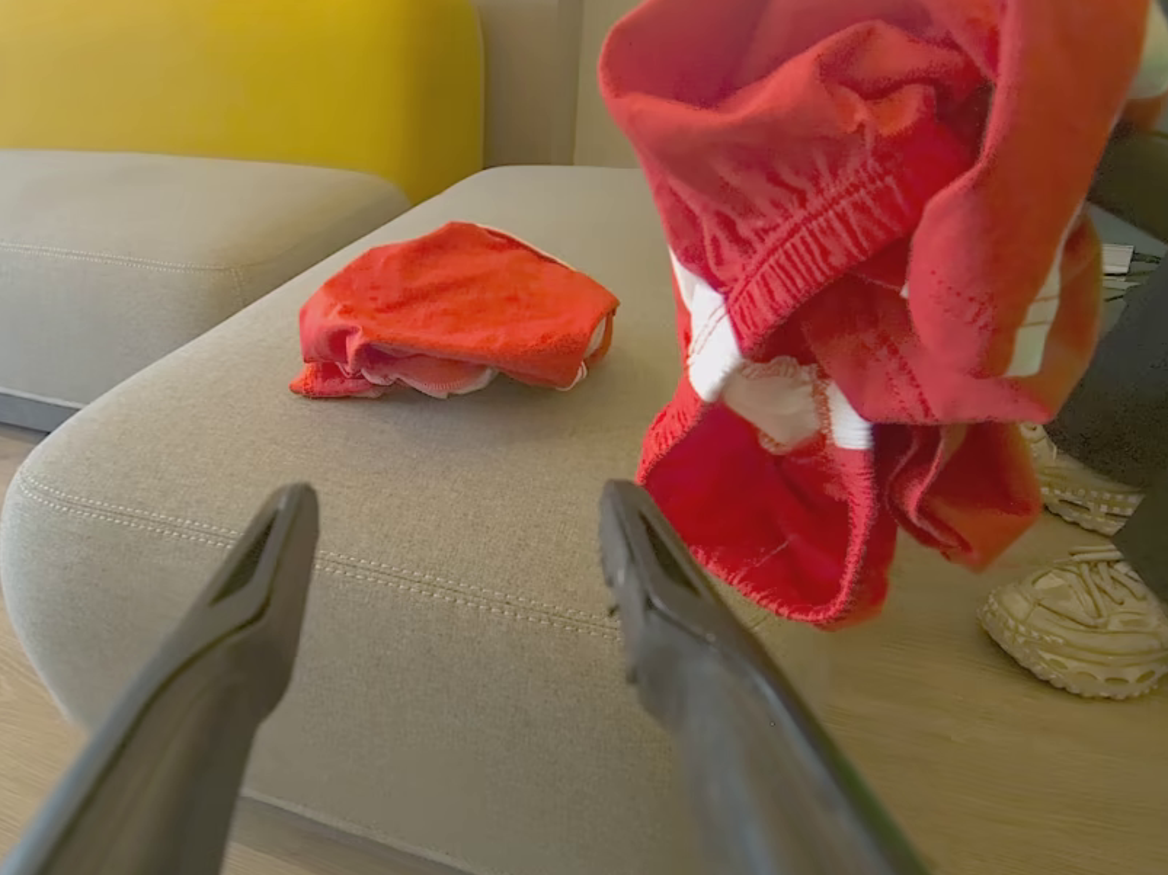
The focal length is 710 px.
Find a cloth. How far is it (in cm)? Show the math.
Location: (457, 307)
Endpoints: (301, 310), (616, 310)
Apparent span = 616 − 301 = 315 px
Actual span ≈ 20.2 cm
Distance = focal length × actual span ÷ apparent span = 710 × 20.2 ÷ 315 = 45.5 cm
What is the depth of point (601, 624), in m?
0.37
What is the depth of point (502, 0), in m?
1.35
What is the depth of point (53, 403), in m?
1.04
